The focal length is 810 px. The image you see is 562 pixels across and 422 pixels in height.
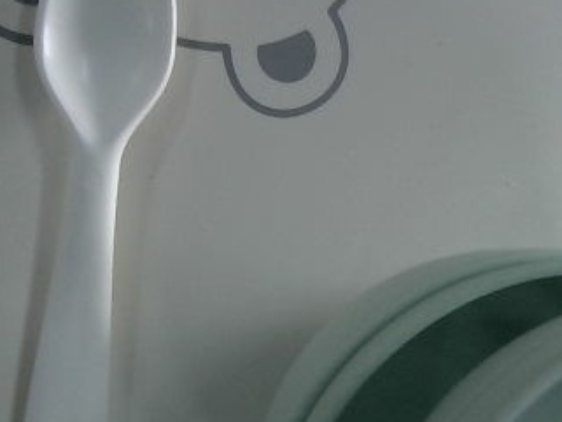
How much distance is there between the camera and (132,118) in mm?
204

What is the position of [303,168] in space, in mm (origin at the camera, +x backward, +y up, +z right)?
(-227, 12, 6)

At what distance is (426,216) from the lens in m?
0.240

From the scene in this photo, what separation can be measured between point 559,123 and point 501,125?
20 millimetres

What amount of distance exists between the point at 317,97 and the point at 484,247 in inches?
2.77

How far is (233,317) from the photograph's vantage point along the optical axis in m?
0.228

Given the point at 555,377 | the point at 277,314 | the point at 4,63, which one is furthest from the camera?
the point at 277,314

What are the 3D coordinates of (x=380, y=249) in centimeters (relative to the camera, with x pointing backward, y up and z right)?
(-23.7, -1.1, 2.9)

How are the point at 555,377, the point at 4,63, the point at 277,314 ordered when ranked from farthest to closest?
the point at 277,314, the point at 4,63, the point at 555,377

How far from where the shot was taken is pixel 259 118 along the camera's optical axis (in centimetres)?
22.2

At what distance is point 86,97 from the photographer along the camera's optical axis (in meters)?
0.201

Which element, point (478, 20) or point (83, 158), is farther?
point (478, 20)

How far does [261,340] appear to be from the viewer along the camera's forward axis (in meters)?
0.231

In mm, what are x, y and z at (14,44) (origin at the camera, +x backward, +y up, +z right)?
(-202, 41, -65)

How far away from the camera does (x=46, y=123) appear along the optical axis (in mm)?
206

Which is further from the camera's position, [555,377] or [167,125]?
[167,125]

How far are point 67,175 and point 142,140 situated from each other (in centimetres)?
2.1

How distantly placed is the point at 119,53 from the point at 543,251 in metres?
0.139

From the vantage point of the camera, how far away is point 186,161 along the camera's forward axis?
0.715ft

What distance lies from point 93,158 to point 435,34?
4.02 inches

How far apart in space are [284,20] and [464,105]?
0.196ft

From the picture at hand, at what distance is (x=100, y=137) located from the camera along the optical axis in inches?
7.96

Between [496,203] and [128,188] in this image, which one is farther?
[496,203]
